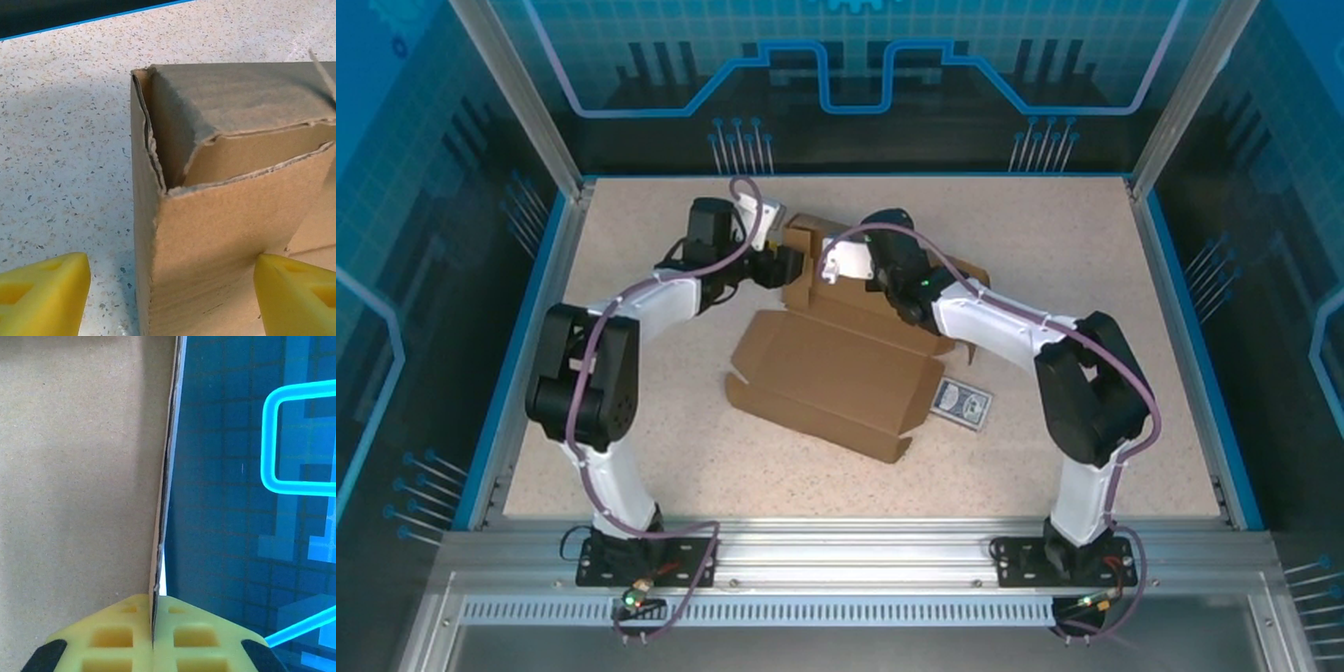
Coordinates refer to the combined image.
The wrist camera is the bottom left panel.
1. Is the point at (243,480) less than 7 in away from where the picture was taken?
no
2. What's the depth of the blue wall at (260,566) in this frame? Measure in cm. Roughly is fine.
41 cm or so.
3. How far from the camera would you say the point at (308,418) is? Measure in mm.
Maybe 340 mm.
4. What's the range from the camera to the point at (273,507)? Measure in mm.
Around 384 mm.
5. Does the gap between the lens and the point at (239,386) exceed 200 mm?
yes
